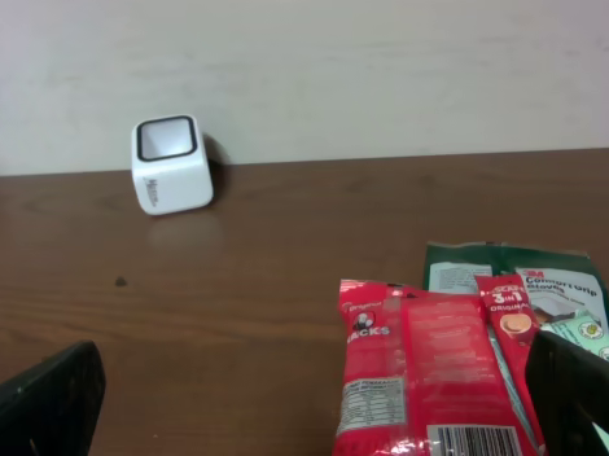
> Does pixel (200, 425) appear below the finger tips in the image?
Yes.
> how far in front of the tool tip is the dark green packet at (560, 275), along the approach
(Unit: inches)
8.7 in forward.
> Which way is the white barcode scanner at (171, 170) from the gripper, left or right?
For the white barcode scanner at (171, 170), it's left.
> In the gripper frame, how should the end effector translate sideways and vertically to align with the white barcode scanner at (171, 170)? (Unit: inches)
To center the white barcode scanner at (171, 170) on the tool axis, the gripper moves 6.2 in to the left and 3.0 in down.
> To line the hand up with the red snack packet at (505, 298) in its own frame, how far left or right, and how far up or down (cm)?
To line the gripper up with the red snack packet at (505, 298) in its own frame, it should move 13.1 cm to the right and 9.1 cm down.
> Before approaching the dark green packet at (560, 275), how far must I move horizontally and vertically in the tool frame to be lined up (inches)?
In gripper coordinates, pointing the fingers straight at the dark green packet at (560, 275) calls for a shift of 8.0 in to the right and 4.3 in down.
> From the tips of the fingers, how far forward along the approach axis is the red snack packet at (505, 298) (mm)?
Around 161 mm to go.
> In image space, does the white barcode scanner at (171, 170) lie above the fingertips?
Yes.
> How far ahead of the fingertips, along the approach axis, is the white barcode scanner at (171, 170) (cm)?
38.7 cm or so.
